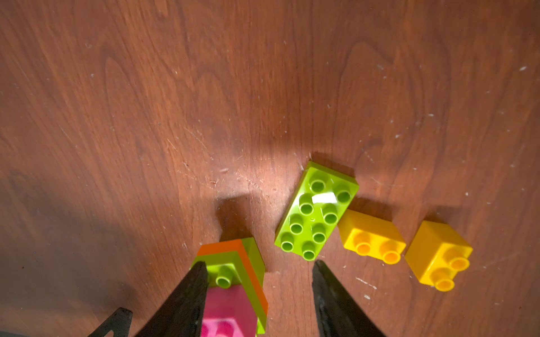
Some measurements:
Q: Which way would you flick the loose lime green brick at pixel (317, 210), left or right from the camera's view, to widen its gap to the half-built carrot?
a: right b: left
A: a: right
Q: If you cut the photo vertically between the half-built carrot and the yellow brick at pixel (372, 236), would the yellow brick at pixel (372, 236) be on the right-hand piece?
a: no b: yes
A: b: yes
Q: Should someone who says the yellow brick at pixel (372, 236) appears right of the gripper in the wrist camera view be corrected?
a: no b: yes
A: a: no
